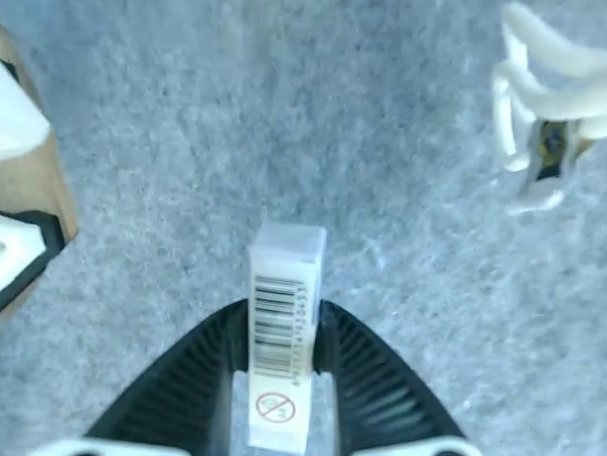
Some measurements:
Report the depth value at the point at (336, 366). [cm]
~10.1 centimetres
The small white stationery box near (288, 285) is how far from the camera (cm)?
~10.9 centimetres
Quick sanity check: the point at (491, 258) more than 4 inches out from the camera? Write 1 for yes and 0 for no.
1
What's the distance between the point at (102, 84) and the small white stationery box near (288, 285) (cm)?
~10.8 centimetres
